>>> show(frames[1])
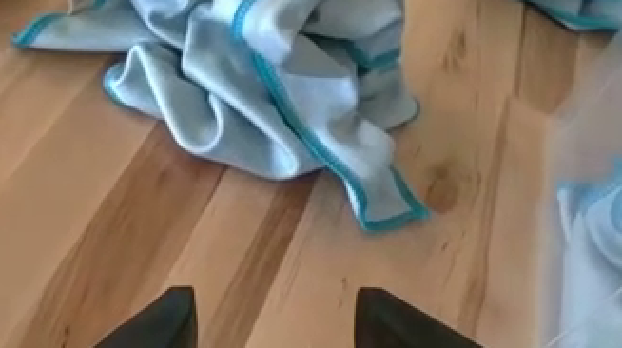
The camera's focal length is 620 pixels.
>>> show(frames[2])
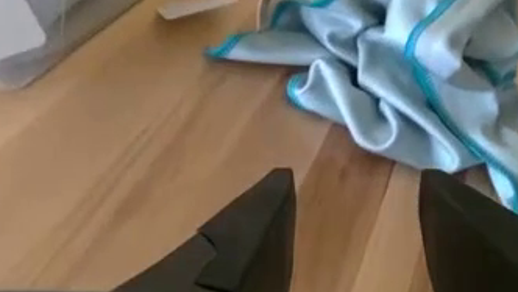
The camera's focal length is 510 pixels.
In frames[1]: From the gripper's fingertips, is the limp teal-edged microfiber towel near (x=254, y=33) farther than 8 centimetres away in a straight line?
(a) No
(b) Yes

(b)

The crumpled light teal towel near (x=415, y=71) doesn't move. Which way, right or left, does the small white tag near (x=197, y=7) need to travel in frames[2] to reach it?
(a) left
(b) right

(b)

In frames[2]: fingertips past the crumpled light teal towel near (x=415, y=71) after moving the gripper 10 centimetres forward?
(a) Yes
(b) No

(b)

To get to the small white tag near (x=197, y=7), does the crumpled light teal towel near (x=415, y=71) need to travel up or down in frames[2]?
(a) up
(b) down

(a)

